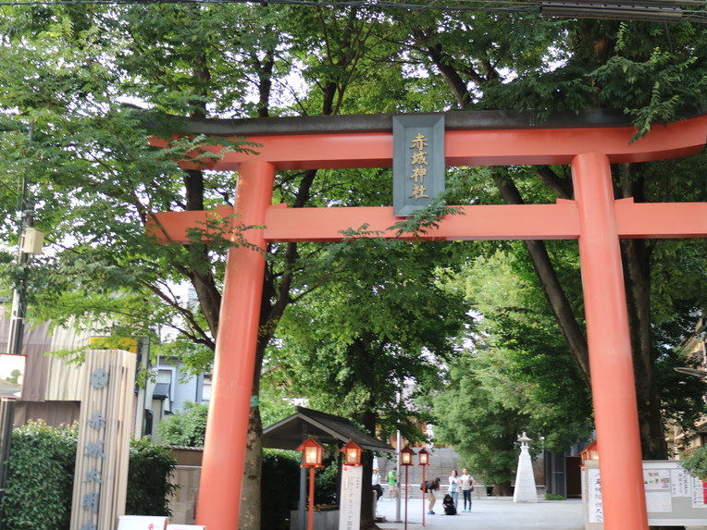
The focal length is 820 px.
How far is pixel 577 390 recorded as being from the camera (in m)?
20.5

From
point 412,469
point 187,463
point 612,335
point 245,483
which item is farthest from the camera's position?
point 412,469

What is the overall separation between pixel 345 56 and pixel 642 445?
8.47m

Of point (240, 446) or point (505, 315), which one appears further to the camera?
point (505, 315)

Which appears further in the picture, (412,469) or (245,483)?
(412,469)

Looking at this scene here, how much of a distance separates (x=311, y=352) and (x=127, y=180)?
12224 mm

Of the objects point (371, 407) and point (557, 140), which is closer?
point (557, 140)

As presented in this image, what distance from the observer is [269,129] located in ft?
40.0

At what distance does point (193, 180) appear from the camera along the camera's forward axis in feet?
46.8

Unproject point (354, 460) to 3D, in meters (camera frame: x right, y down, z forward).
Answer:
(0.03, 4.17, 17.54)

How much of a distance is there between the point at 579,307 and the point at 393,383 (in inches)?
278

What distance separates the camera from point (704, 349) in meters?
27.1

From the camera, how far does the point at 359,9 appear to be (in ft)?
46.7

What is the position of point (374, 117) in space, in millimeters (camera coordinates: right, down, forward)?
(309, -2165, 12073)

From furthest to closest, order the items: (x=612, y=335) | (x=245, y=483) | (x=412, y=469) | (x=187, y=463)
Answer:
(x=412, y=469) → (x=187, y=463) → (x=245, y=483) → (x=612, y=335)

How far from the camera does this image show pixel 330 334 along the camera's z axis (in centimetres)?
1940

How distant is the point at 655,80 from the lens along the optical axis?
11.1 meters

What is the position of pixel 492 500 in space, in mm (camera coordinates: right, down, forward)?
(7217, 12228, 42158)

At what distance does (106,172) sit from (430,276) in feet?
28.4

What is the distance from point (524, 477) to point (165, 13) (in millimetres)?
31714

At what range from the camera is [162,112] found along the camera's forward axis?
11.7m

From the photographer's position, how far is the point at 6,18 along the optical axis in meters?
13.0

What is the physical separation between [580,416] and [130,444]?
12.6 meters
